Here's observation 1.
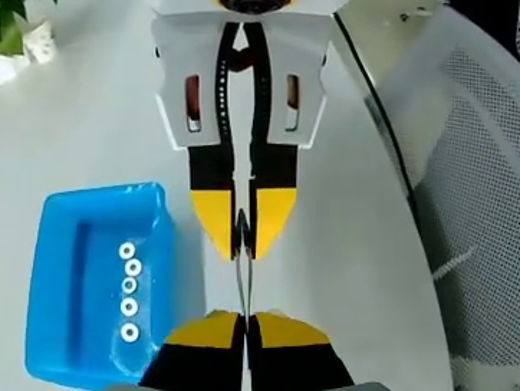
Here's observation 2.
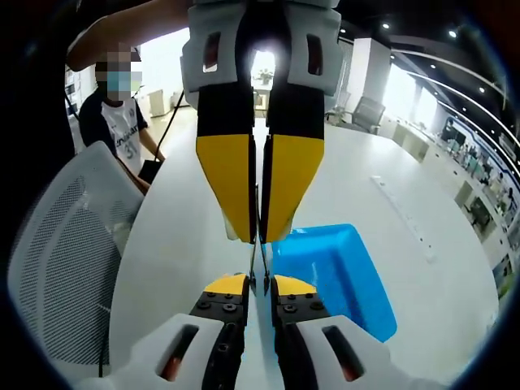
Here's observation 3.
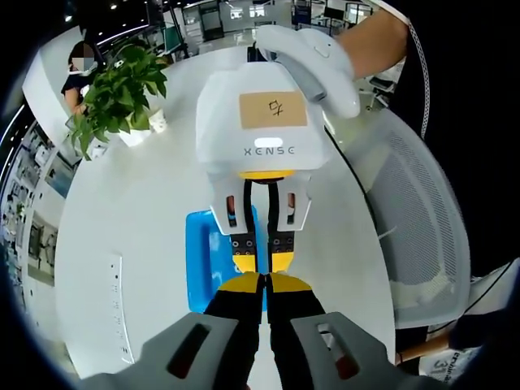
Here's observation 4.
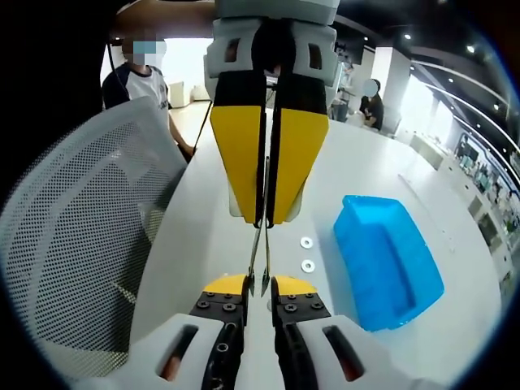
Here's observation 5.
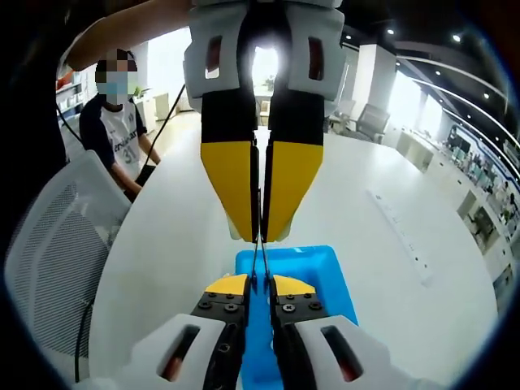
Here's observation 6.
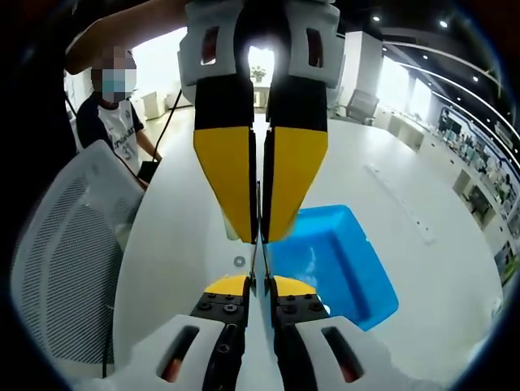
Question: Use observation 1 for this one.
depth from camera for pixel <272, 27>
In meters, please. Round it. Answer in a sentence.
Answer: Pixel <272, 27> sits 0.12 metres from the camera.

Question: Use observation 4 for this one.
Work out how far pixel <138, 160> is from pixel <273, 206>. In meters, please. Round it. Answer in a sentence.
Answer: The actual distance between pixel <138, 160> and pixel <273, 206> is close to 0.24 metres.

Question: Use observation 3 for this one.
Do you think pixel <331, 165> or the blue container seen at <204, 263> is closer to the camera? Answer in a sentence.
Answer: Out of pixel <331, 165> and the blue container seen at <204, 263>, closest to the camera is the blue container seen at <204, 263>.

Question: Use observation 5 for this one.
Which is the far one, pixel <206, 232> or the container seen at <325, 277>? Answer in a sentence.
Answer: Checking pixel <206, 232> against the container seen at <325, 277>, the farther from the camera turns out to be pixel <206, 232>.

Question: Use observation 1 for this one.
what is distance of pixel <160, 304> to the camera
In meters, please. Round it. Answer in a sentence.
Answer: The image puts pixel <160, 304> at a depth of 0.21 metres.

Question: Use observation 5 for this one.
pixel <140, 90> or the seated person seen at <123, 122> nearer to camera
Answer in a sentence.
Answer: Of pixel <140, 90> and the seated person seen at <123, 122>, the shallower in depth is the seated person seen at <123, 122>.

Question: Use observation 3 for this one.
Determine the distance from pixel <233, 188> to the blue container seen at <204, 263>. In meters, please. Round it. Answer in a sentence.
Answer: Measured point to point, pixel <233, 188> and the blue container seen at <204, 263> are 0.21 metres apart.

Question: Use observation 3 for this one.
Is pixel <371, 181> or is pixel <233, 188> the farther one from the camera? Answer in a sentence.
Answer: As for pixel <371, 181> and pixel <233, 188>, the farther away is pixel <371, 181>.

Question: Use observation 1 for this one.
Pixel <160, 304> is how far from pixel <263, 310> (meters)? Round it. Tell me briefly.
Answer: Straight-line distance, pixel <263, 310> to pixel <160, 304>: 0.08 metres.

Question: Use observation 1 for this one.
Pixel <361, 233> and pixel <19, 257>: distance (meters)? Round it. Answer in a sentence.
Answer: The actual distance between pixel <361, 233> and pixel <19, 257> is close to 0.36 metres.

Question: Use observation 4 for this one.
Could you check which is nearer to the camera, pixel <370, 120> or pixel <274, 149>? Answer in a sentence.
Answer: Between pixel <370, 120> and pixel <274, 149>, the one more in the foreground is pixel <274, 149>.

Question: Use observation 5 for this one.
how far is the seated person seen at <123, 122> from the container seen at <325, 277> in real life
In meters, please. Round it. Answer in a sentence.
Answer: Measured in 3D, the distance from the container seen at <325, 277> to the seated person seen at <123, 122> is 0.90 metres.

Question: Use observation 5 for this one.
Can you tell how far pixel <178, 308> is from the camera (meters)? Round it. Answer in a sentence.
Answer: Pixel <178, 308> appears at a camera distance of 0.17 metres.

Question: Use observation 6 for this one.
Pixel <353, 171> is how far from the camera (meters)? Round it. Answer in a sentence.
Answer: Along the camera's viewing axis, pixel <353, 171> is 0.40 metres out.

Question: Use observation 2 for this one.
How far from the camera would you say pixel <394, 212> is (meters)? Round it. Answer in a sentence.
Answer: Relative to the camera, pixel <394, 212> sits at a depth of 0.32 metres.

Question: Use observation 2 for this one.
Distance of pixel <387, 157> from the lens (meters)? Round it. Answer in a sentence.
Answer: The z-distance from the camera to pixel <387, 157> is 0.58 metres.

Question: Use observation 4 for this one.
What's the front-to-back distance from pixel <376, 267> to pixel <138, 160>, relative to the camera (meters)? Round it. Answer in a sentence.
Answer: Pixel <138, 160> is more remote from the camera than pixel <376, 267> by 0.07 metres.

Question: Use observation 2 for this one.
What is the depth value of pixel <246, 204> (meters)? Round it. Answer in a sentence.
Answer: Relative to the camera, pixel <246, 204> sits at a depth of 0.07 metres.

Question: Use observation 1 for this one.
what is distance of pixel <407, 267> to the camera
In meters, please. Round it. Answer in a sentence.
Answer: Judging by eye, pixel <407, 267> is 0.25 metres from the camera.

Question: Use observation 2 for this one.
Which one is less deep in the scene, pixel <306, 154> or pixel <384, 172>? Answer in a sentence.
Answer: When pixel <306, 154> and pixel <384, 172> are compared by distance to the camera, the closer is pixel <306, 154>.

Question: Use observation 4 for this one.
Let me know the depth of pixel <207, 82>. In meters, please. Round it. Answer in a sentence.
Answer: The distance from the camera to pixel <207, 82> is 0.07 metres.

